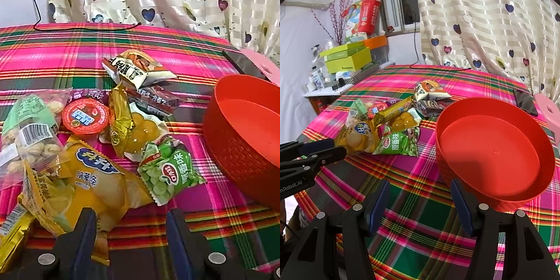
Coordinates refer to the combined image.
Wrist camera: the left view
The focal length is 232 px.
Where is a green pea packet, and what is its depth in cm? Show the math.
Location: (170, 171)
Opposite edges: (152, 142), (180, 191)
Size in the image = sqrt((180 - 152)**2 + (191 - 142)**2) = 56 px
Actual size ~ 5.0 cm
Distance = focal length * actual size / size in the image = 232 * 5.0 / 56 = 20.7 cm
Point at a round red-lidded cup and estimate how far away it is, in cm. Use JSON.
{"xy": [86, 117], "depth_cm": 22.1}
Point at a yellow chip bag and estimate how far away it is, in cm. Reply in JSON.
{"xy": [97, 188], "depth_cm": 15.4}
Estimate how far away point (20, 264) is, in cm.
15.5
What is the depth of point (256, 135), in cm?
29.3
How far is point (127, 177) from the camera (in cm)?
19.4
